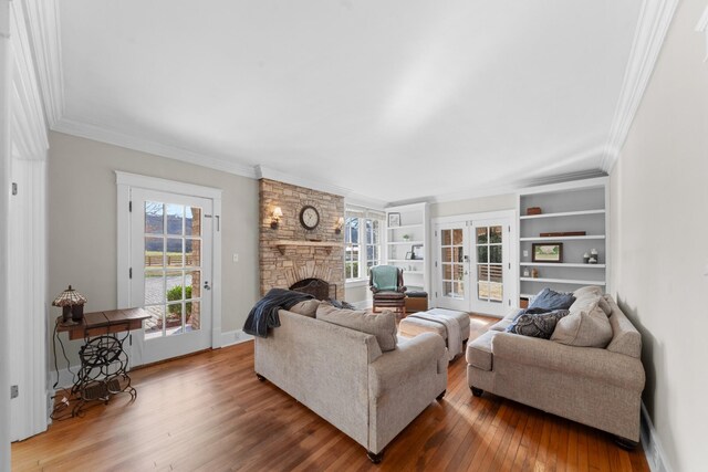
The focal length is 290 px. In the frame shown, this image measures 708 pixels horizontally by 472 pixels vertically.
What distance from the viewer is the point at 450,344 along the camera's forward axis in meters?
3.20

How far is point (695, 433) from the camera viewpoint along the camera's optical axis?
4.05 feet

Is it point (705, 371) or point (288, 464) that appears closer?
point (705, 371)

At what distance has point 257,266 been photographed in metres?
4.18

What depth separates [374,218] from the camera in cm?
649

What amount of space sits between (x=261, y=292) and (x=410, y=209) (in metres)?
3.68

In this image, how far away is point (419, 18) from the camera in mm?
1480

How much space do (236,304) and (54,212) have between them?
2.07m

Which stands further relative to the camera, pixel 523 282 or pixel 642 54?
pixel 523 282

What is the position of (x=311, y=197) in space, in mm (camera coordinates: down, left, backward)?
(-655, 721, -4840)

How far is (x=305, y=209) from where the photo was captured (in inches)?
186

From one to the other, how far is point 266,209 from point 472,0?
341cm

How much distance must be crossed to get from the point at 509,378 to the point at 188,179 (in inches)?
156

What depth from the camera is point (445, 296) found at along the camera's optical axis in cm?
603

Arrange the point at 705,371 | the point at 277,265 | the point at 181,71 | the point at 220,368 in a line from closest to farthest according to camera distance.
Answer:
1. the point at 705,371
2. the point at 181,71
3. the point at 220,368
4. the point at 277,265

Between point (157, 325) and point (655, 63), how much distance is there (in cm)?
480

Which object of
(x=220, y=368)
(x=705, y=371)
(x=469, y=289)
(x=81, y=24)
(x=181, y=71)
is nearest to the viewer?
(x=705, y=371)

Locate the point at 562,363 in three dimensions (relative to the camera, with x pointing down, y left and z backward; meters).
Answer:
(0.90, -1.48, -2.03)

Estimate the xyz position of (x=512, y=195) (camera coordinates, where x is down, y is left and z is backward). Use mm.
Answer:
(-739, -2865, -5160)

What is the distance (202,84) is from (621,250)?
14.3 ft

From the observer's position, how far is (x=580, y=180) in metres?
4.31

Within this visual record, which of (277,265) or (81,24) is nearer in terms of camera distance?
(81,24)

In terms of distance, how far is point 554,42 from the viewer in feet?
5.44
